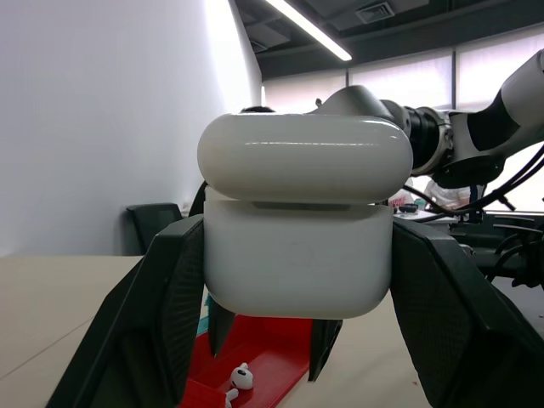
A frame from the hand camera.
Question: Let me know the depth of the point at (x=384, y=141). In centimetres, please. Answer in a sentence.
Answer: The estimated depth of the point at (x=384, y=141) from the camera is 7.5 centimetres.

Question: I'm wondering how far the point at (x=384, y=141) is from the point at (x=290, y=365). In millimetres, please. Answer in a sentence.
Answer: The straight-line distance between the point at (x=290, y=365) and the point at (x=384, y=141) is 272 millimetres.

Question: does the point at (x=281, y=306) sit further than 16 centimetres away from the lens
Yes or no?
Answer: no

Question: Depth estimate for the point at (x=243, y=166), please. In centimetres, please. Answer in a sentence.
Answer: Seen from the camera, the point at (x=243, y=166) lies at a depth of 7.6 centimetres.

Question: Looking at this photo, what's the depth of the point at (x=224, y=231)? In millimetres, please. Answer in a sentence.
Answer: The point at (x=224, y=231) appears at a camera distance of 85 millimetres.

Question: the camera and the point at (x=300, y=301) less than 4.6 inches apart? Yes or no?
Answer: yes

